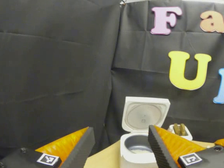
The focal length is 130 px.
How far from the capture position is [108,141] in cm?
131.8

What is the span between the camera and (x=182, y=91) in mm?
925

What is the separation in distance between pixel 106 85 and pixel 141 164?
2.938 ft

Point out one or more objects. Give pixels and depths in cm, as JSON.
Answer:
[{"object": "white rice cooker", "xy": [140, 164], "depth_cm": 41.3}]

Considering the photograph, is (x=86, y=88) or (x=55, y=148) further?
(x=86, y=88)

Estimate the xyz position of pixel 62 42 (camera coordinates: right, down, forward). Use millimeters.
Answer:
(-351, -317, 766)

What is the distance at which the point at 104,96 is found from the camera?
1.194 metres

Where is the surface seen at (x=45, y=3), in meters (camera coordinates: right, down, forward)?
(-0.462, -0.583, 0.571)

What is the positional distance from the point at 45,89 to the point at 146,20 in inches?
46.48

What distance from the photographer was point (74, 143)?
0.362ft

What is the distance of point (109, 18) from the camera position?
1.119m

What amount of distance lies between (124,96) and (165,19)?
96.6cm

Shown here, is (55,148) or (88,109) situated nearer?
(55,148)

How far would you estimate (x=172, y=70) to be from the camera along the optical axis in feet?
3.163

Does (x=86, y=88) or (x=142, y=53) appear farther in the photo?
(x=142, y=53)

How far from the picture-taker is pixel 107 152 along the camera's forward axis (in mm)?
738

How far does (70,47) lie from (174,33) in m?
0.918

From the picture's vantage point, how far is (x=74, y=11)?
77.5 cm
